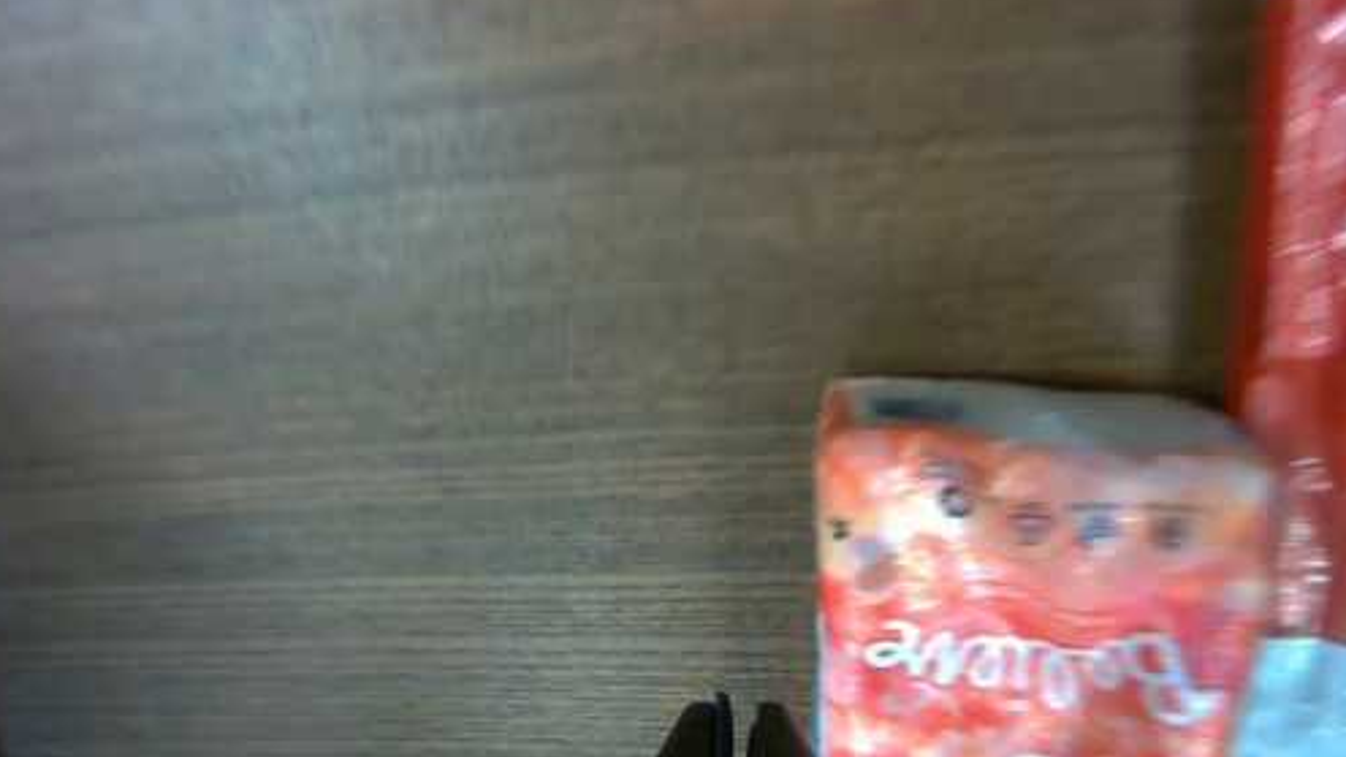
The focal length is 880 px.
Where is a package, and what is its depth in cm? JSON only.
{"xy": [1046, 516], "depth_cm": 10.3}
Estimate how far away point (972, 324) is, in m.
0.125
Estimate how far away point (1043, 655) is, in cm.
11.0
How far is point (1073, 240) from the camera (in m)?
0.119
